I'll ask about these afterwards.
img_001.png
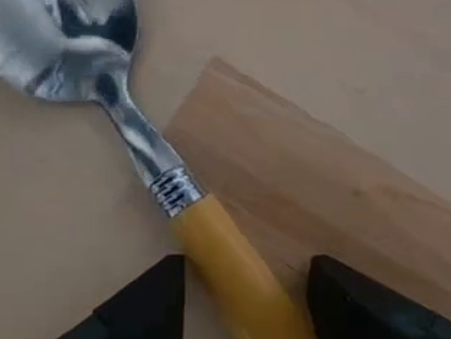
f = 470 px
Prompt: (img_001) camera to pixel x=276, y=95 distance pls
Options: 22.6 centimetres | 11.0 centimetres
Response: 11.0 centimetres

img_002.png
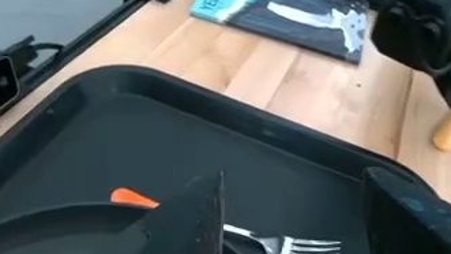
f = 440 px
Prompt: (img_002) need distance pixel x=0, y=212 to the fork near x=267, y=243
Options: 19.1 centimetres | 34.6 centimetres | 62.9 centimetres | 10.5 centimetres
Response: 19.1 centimetres

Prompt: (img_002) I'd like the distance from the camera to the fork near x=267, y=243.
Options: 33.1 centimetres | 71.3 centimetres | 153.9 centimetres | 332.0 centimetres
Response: 33.1 centimetres

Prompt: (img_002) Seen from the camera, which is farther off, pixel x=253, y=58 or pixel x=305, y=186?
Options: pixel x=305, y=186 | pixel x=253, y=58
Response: pixel x=253, y=58

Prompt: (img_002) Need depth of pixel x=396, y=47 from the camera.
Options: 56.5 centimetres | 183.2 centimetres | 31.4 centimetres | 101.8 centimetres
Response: 31.4 centimetres

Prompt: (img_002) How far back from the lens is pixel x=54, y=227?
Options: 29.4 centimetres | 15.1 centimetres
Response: 29.4 centimetres

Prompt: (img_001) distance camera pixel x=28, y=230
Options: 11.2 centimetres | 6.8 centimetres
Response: 11.2 centimetres

